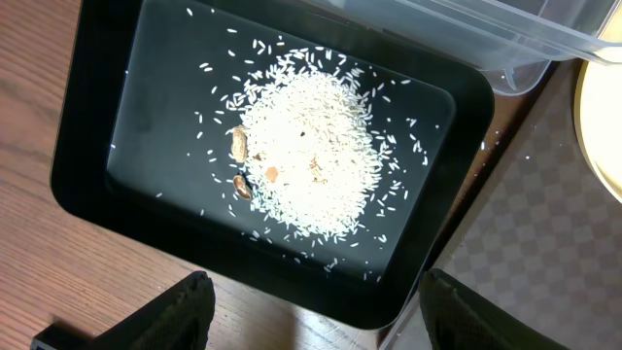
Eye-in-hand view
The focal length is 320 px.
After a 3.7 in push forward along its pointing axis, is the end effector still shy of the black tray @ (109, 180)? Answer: Yes
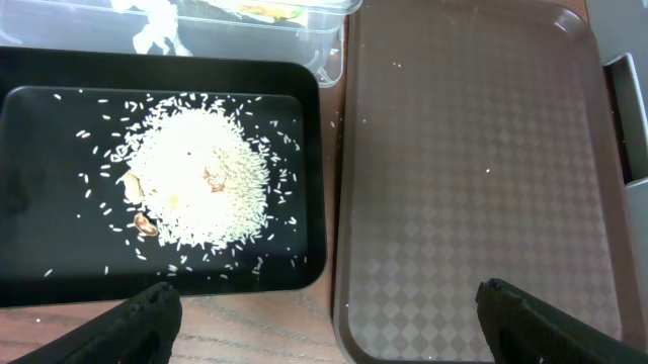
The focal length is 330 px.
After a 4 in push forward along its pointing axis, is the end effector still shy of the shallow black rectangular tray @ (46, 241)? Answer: Yes
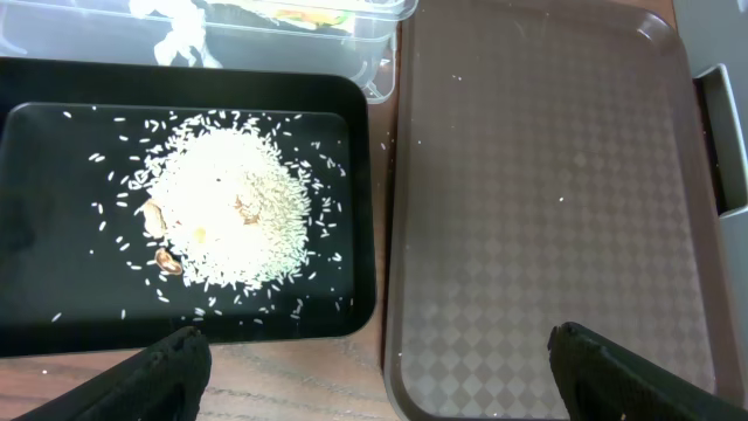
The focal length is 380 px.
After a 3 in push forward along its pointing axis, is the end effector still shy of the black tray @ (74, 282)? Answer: Yes
